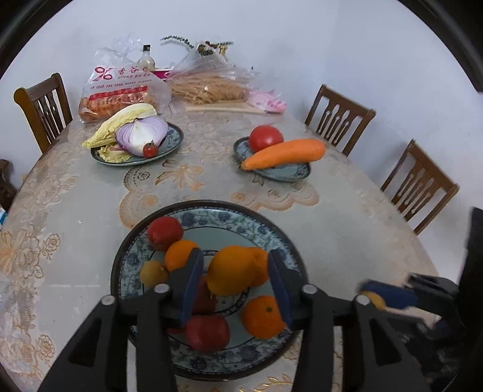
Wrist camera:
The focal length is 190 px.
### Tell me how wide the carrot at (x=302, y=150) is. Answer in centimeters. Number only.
3

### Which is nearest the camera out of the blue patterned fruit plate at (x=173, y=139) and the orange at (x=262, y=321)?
orange

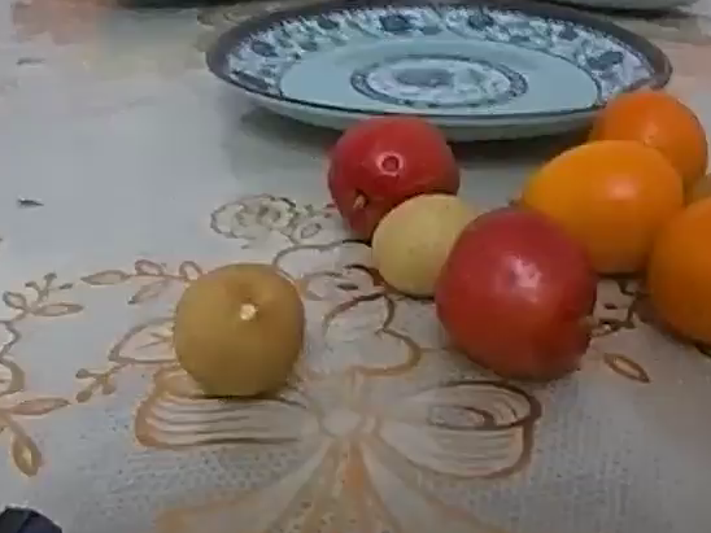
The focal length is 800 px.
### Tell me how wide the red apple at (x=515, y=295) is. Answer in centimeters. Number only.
3

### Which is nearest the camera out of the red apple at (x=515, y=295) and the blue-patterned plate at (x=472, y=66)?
red apple

